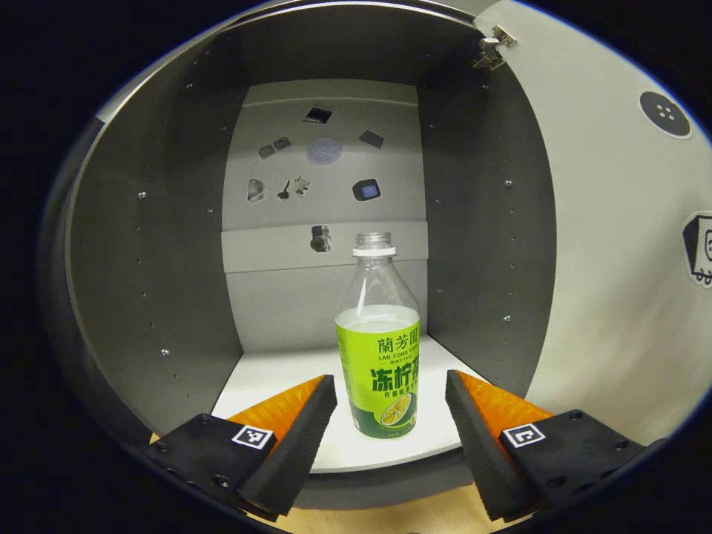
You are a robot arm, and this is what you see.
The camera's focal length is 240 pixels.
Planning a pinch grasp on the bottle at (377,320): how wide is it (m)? about 0.054 m
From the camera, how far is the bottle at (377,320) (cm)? about 14.5 cm
